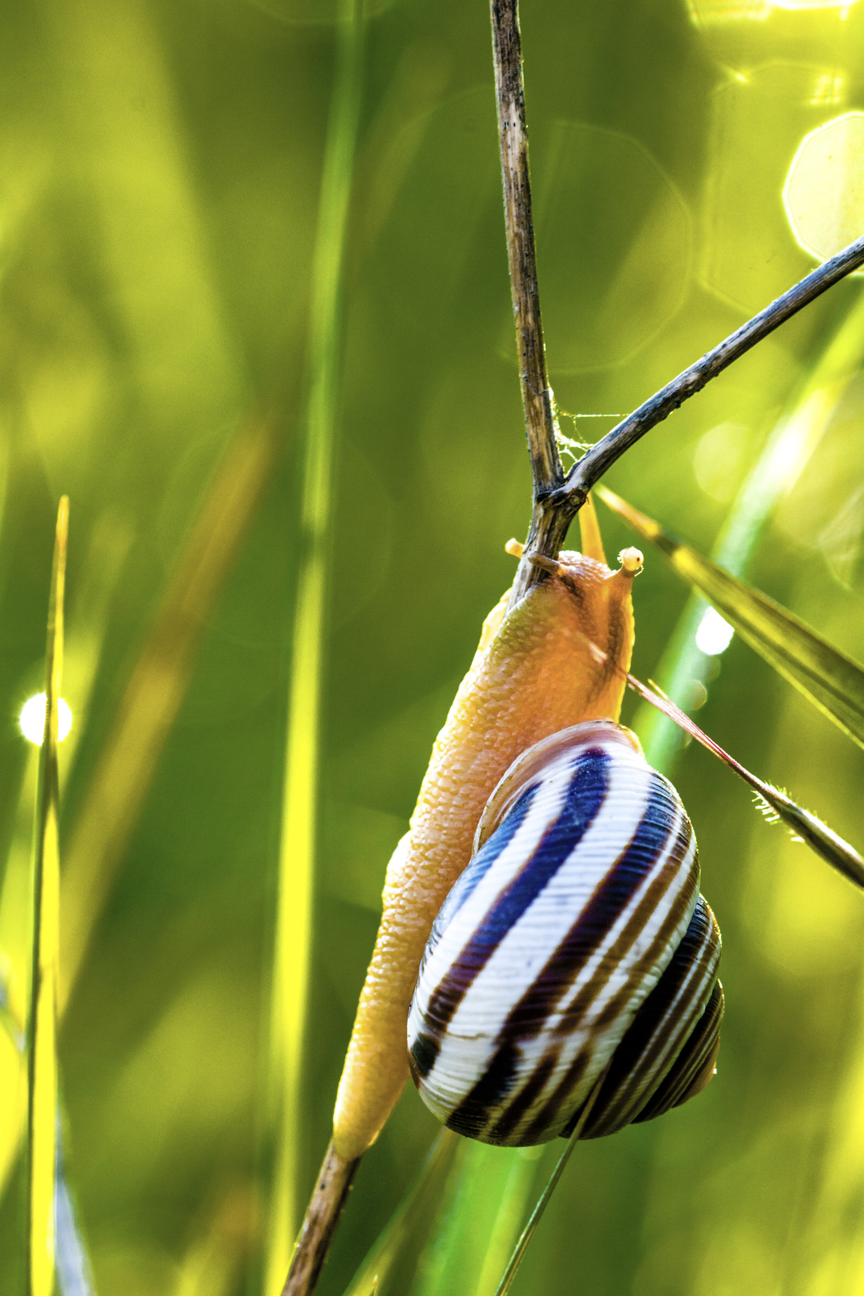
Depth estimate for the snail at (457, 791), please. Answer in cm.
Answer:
Roughly 3.8 cm from the viewpoint.
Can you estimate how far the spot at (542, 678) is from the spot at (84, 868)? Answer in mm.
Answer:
The distance is about 30 mm.
